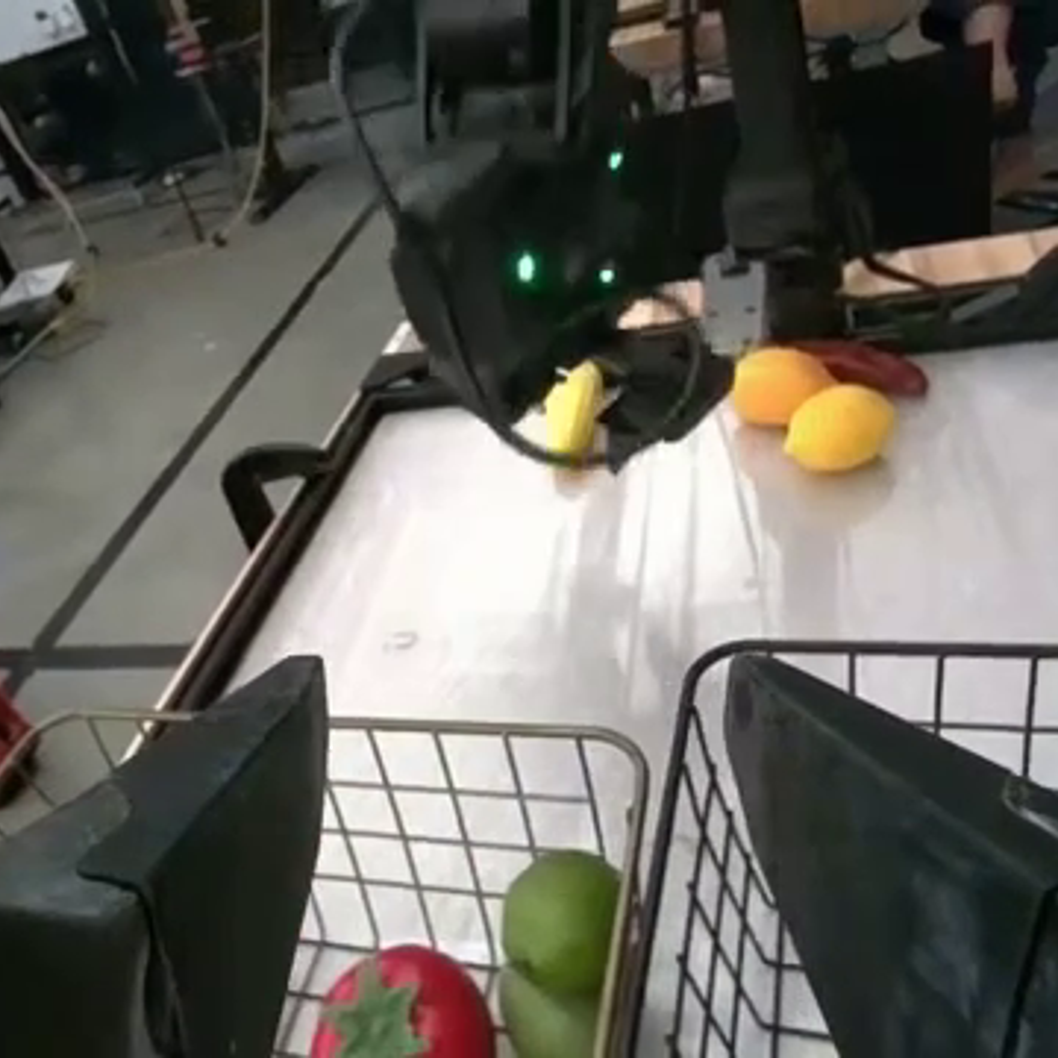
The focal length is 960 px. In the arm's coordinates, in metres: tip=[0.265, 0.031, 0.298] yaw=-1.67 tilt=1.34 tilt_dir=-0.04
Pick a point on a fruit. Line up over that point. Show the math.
Fruit: pixel (562, 894)
Spot straight below the gripper: below the picture
Gap right in the picture ≈ -0.022 m
Gap up in the picture ≈ 0.136 m
Picture right, in the arm's axes = (cos(yaw), sin(yaw)) = (cos(-1.67), sin(-1.67)) = (-0.099, -0.995)
Picture up, in the arm's axes = (-sin(yaw), cos(yaw)) = (0.995, -0.099)
Move = gap right × picture right + gap up × picture up = -0.022 × (-0.099, -0.995) + 0.136 × (0.995, -0.099) = (0.137, 0.008) m
Target = tip + move = (0.265, 0.031) + (0.137, 0.008) = (0.402, 0.039) m
Length of the move = √(0.137² + 0.008²) = 0.137 m
Lined up already (within 0.02 m)? 0.137 ≥ 0.02, so no
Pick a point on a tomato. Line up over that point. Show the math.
Tomato: pixel (407, 1009)
Spot straight below the gripper: below the picture
Gap right in the picture ≈ -0.083 m
Gap up in the picture ≈ 0.106 m
Picture right, in the arm's axes = (cos(yaw), sin(yaw)) = (cos(-1.67), sin(-1.67)) = (-0.099, -0.995)
Picture up, in the arm's axes = (-sin(yaw), cos(yaw)) = (0.995, -0.099)
Move = gap right × picture right + gap up × picture up = -0.083 × (-0.099, -0.995) + 0.106 × (0.995, -0.099) = (0.114, 0.072) m
Target = tip + move = (0.265, 0.031) + (0.114, 0.072) = (0.379, 0.103) m
Length of the move = √(0.114² + 0.072²) = 0.135 m
Lined up already (within 0.02 m)? 0.135 ≥ 0.02, so no
